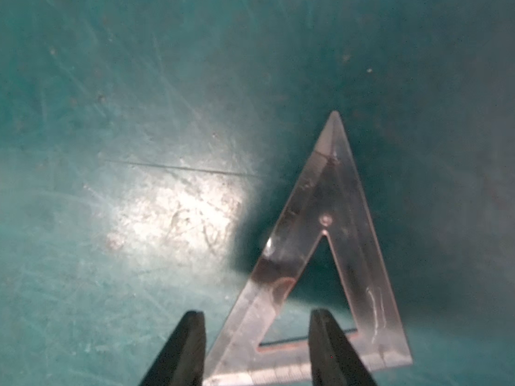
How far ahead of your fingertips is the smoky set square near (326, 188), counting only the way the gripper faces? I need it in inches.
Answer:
approximately 1.2 inches
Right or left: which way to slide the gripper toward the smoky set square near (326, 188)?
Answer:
right
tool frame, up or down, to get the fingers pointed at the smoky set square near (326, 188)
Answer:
up
